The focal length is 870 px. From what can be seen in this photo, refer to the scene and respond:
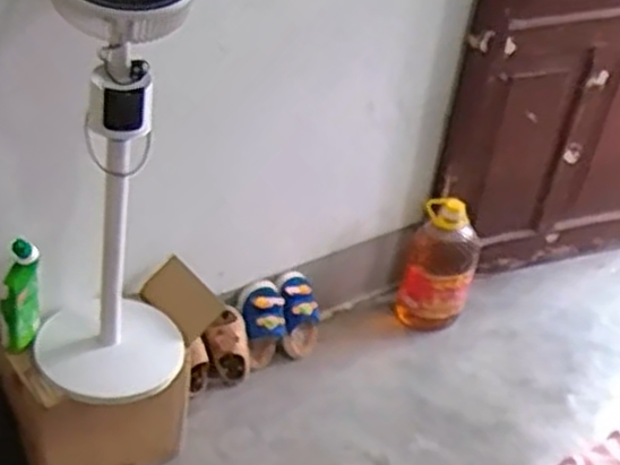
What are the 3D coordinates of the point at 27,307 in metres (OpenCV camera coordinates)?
(-0.529, 0.140, 1.566)

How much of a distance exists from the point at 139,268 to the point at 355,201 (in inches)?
24.05

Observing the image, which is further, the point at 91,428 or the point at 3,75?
the point at 91,428

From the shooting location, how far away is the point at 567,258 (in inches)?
109.02

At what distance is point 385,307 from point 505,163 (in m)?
0.503

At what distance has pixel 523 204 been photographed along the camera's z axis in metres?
2.545

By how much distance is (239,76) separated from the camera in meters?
1.852

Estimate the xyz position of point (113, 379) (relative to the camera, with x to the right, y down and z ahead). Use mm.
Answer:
(-374, 281, 1613)

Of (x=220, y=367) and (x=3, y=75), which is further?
(x=220, y=367)

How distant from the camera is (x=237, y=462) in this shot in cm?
193.4

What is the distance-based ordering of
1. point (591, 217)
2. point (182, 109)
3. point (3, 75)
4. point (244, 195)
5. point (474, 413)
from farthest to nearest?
point (591, 217)
point (474, 413)
point (244, 195)
point (182, 109)
point (3, 75)

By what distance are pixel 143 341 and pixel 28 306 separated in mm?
235

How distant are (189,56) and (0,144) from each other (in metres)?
0.466

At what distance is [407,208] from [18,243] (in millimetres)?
1168

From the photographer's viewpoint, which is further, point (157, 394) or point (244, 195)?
point (244, 195)

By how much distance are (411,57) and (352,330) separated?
2.490ft

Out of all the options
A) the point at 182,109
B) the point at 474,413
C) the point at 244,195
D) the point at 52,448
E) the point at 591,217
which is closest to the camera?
the point at 52,448

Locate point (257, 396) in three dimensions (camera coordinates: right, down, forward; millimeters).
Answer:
(-127, 386, 2037)

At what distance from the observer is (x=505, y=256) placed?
2.649m

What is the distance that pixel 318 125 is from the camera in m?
2.015

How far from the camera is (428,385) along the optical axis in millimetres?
2257

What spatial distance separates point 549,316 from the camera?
246.6 centimetres

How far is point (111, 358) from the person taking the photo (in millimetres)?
1640
